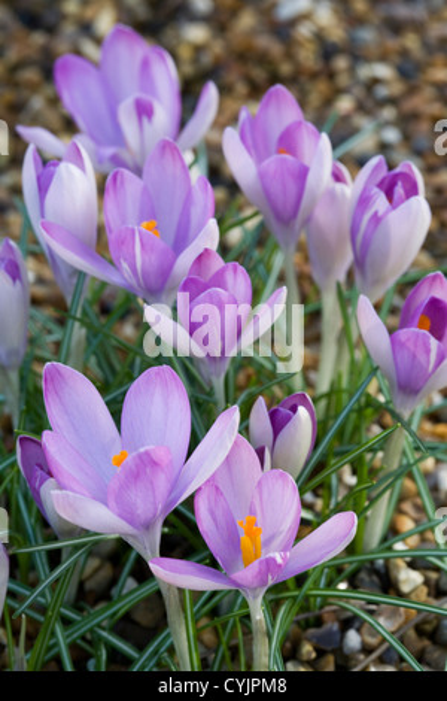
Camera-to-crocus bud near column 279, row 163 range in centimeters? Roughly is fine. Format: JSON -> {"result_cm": 38}
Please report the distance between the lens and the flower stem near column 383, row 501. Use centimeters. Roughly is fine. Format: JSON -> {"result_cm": 40}
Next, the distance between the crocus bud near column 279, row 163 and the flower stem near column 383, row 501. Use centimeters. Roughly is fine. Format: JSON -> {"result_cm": 9}
